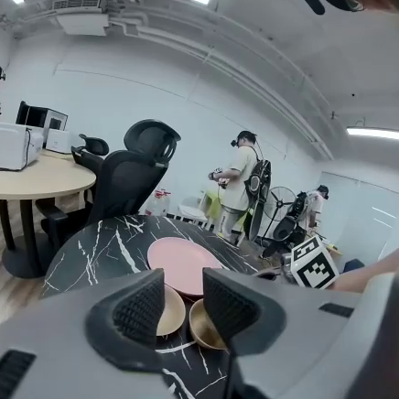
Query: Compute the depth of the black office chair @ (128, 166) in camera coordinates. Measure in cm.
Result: 47.4cm
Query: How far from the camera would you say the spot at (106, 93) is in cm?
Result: 161.4cm
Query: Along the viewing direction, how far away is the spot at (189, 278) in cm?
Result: 37.0cm
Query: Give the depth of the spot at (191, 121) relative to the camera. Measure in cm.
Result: 215.8cm
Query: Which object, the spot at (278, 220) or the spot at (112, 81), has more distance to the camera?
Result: the spot at (278, 220)
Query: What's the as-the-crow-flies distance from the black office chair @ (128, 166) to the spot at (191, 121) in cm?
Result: 207.2cm
